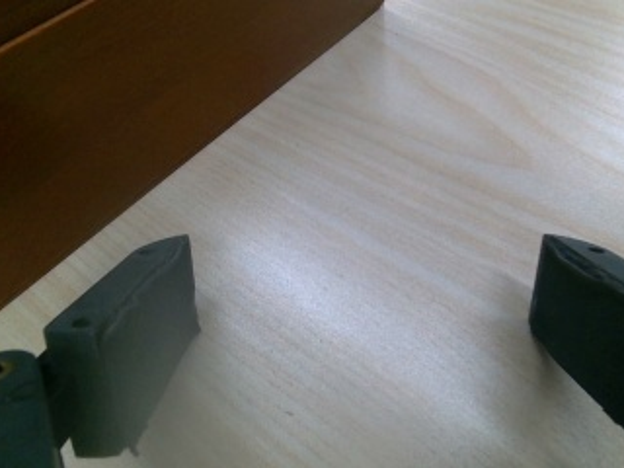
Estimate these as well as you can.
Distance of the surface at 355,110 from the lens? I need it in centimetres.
14.3 cm.

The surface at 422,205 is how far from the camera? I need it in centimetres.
12.4 cm.

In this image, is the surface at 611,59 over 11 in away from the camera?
No.

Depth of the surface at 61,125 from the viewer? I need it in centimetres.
10.1 cm.

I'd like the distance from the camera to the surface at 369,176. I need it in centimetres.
13.0 cm.

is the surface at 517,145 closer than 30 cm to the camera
Yes.

